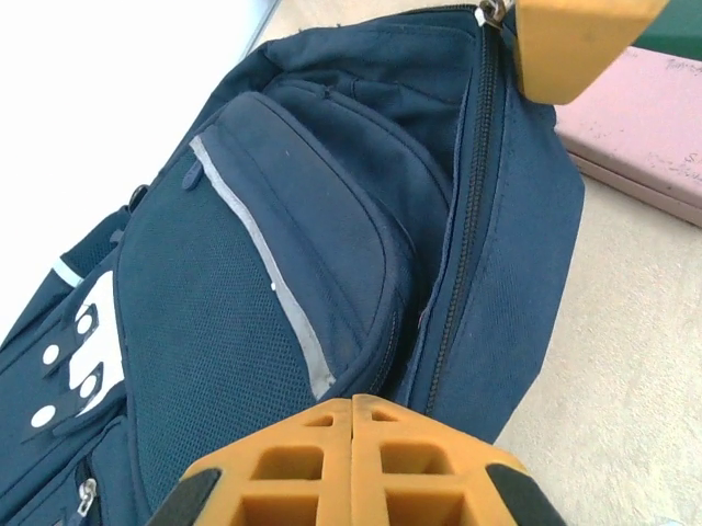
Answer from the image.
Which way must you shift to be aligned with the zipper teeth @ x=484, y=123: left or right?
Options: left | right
right

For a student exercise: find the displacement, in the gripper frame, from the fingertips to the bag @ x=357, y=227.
Right 0.1 in; up 0.5 in; forward 3.1 in.

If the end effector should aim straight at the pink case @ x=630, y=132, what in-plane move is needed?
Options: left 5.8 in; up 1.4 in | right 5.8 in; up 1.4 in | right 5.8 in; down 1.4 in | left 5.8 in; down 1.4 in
right 5.8 in; up 1.4 in

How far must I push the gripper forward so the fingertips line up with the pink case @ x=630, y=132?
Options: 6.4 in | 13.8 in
6.4 in

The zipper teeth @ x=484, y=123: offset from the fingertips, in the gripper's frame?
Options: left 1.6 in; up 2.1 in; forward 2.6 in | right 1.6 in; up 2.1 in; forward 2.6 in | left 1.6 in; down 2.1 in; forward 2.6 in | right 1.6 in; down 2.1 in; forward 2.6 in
right 1.6 in; up 2.1 in; forward 2.6 in

